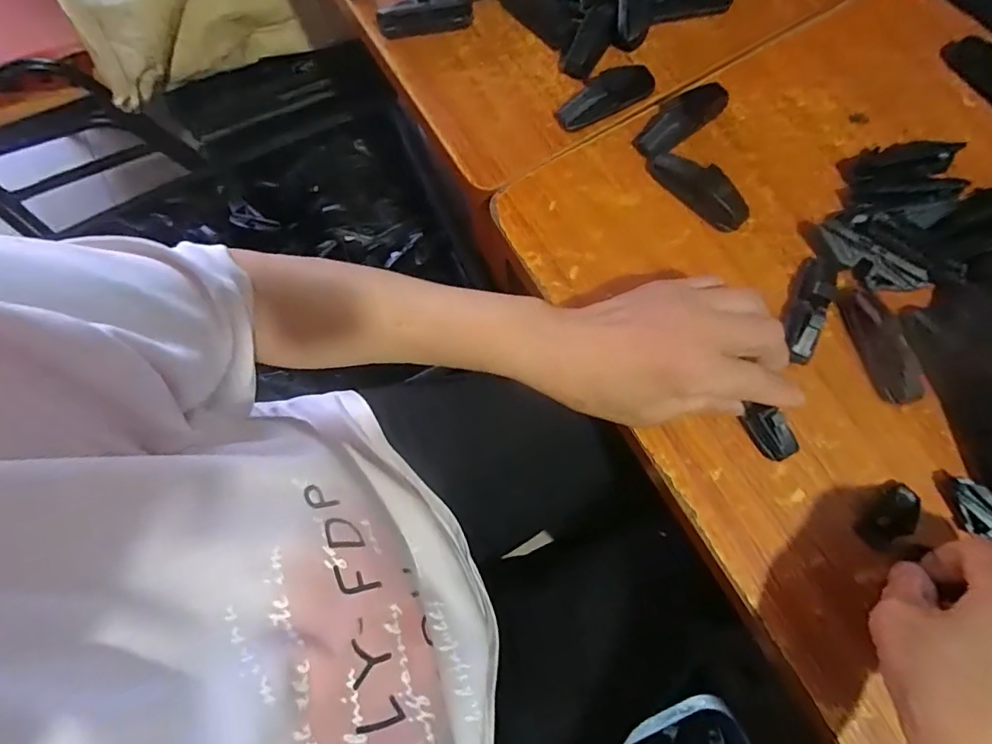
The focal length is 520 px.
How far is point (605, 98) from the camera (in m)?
0.365
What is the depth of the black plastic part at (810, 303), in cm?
33.1
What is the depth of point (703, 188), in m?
0.342
